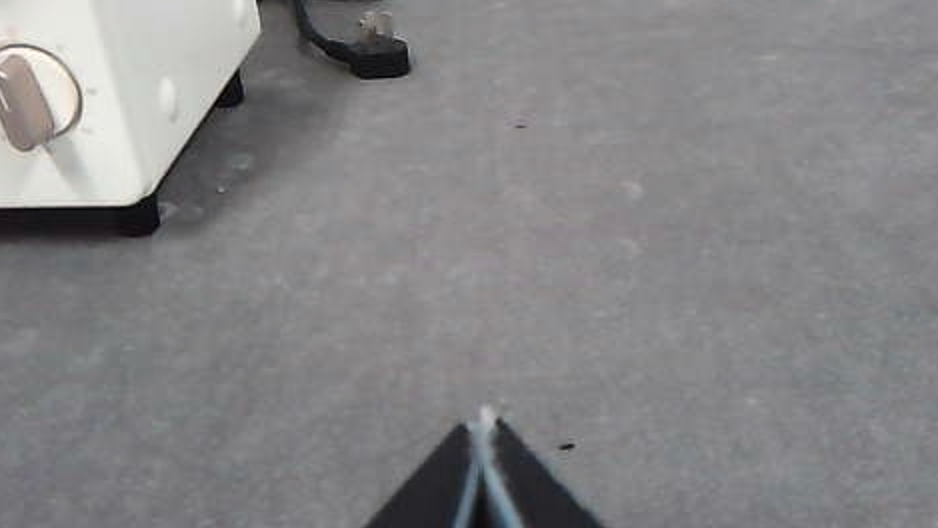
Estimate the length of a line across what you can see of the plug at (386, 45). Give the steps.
True size ≈ 3.3 cm
Edges: (355, 45), (407, 45)
Apparent size = 407 - 355 = 52 px
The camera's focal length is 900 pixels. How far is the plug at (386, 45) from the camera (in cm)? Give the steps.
Distance from the camera = focal length · true size / apparent size = 900 · 3.3 / 52 = 57.1 cm
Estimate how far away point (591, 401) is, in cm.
31.1
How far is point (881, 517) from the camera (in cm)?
26.7
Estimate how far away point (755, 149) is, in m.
0.47
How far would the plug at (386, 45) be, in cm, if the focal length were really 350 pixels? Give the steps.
Distance from the camera = focal length · true size / apparent size = 350 · 3.3 / 52 = 22.2 cm
